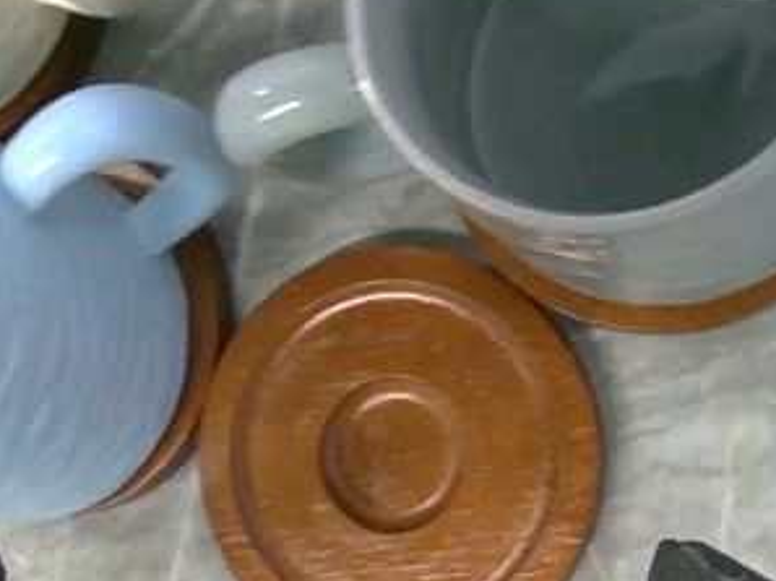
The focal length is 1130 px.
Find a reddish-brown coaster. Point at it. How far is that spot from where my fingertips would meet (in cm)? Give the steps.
Where the fingertips would meet: pixel (323, 562), depth ≈ 14.9 cm
Reddish-brown coaster: pixel (404, 462), depth ≈ 29.6 cm
Ahead = object depth - fingertip depth = 29.6 - 14.9 = 14.7 cm
Right of the fingertips ≈ 1.6 cm
Down from the fingertips ≈ -0.7 cm
Straight-line distance = sqrt(ahead^2 + right^2 + down^2) = sqrt(14.7^2 + 1.6^2 + (-0.7)^2) = 14.8 cm
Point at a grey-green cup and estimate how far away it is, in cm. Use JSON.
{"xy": [618, 58], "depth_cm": 27.2}
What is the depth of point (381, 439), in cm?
29.9
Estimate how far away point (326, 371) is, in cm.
30.1
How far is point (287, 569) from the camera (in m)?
0.306
